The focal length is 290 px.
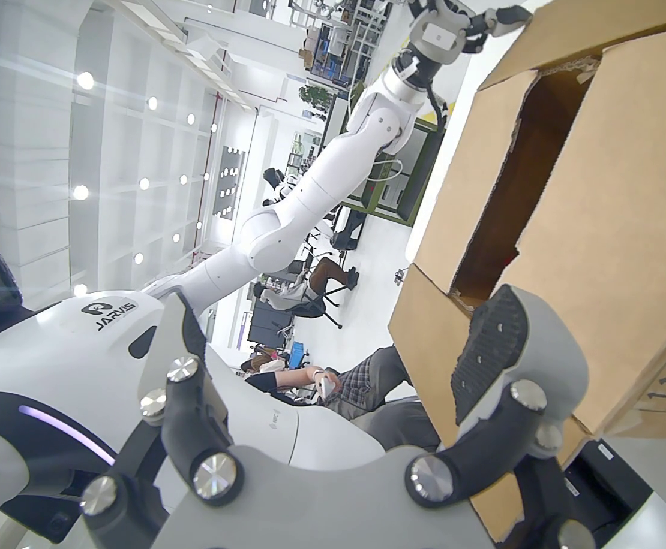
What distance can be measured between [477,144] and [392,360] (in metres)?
0.88

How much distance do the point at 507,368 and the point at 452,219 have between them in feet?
0.98

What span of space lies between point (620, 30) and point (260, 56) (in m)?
7.08

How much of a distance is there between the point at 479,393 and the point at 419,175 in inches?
87.13

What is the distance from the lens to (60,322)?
1.137 ft

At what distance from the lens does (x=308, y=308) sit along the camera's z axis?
12.304 feet

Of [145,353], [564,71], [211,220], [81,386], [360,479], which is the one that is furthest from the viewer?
[211,220]

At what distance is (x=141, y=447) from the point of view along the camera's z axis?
71mm

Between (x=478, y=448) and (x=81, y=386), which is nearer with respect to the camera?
(x=478, y=448)

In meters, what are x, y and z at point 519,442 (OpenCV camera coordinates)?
(0.042, 0.038, 0.060)

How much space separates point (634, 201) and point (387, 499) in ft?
0.68

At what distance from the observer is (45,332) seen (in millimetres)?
331

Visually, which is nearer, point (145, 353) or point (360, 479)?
point (360, 479)

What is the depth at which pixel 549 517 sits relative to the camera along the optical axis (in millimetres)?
60

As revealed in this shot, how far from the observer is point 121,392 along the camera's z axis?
0.33 meters

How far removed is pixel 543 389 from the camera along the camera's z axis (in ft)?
0.23

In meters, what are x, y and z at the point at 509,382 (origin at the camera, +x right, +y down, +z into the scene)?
(0.045, 0.028, 0.070)

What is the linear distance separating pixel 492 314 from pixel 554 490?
48 millimetres

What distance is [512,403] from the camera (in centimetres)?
6.5

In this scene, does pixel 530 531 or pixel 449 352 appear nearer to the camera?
pixel 530 531

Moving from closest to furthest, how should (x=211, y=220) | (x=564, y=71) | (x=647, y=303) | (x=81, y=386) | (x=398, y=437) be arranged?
(x=647, y=303)
(x=564, y=71)
(x=81, y=386)
(x=398, y=437)
(x=211, y=220)

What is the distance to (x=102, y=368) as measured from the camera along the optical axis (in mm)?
330

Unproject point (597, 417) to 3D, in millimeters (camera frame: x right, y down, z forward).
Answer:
(150, 81, 146)
